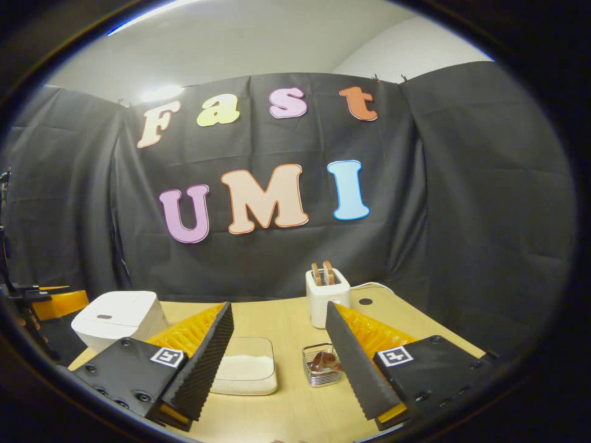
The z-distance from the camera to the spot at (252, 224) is 85.2 cm.
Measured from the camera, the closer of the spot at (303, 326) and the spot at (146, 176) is the spot at (303, 326).
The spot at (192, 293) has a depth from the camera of 82.9 cm.
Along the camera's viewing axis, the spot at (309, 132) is 88.8 cm out.
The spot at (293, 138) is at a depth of 87.9 cm.
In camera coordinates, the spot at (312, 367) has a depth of 30.7 cm.
